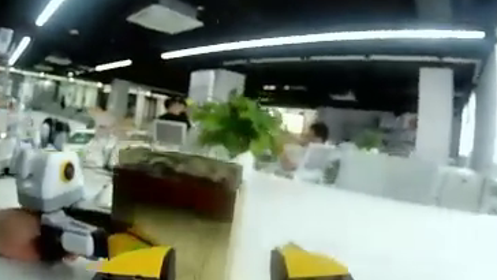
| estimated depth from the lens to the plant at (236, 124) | 99.8 centimeters |
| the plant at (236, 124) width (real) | 29.7 centimeters |
